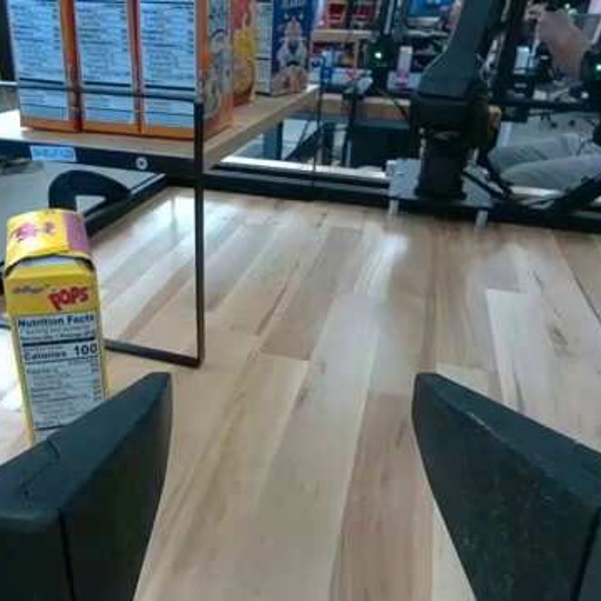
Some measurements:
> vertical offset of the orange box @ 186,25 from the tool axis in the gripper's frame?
Up by 102 millimetres.
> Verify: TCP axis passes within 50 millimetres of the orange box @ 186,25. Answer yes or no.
No.
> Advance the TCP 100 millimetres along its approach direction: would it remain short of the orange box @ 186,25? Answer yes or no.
Yes.
